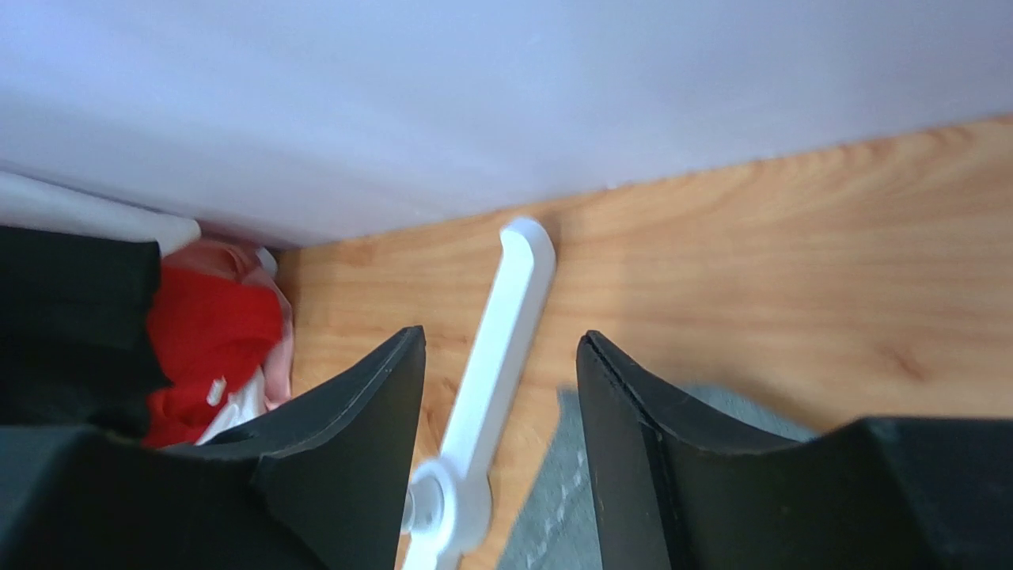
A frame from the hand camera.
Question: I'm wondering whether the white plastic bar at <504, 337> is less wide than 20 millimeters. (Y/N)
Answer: N

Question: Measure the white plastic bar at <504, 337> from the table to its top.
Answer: Roughly 27 millimeters

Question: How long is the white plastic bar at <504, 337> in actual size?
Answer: Roughly 160 millimeters

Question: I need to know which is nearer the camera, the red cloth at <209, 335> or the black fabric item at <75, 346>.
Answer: The black fabric item

